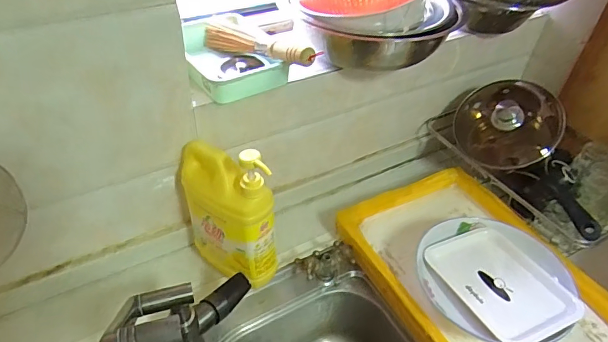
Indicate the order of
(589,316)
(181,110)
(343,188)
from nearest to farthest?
(181,110), (589,316), (343,188)

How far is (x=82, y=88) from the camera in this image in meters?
0.522

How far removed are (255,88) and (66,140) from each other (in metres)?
0.256

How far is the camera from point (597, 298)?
66.1 cm

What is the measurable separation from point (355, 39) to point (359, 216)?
30.6 centimetres

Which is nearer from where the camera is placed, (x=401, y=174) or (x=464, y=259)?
(x=464, y=259)

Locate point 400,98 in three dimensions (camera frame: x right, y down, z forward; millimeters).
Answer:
(179, -135, 815)

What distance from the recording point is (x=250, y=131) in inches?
27.04

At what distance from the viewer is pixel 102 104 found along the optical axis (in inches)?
21.39

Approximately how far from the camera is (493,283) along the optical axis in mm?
641

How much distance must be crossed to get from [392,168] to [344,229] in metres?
0.253

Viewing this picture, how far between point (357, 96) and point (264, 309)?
1.293ft

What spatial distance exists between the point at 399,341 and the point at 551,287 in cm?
25.0

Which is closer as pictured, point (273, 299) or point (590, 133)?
point (273, 299)

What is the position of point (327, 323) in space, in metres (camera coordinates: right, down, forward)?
(0.041, 0.265, 0.761)

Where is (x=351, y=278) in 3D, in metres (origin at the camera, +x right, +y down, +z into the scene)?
(0.080, 0.179, 0.734)

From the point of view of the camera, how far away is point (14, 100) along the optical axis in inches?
19.32

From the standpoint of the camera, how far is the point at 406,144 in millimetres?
924

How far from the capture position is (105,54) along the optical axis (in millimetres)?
508

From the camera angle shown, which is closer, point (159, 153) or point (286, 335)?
point (159, 153)

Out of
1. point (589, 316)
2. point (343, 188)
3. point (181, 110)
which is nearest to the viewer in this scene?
point (181, 110)

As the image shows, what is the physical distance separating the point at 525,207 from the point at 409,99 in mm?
285

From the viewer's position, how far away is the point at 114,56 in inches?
20.32
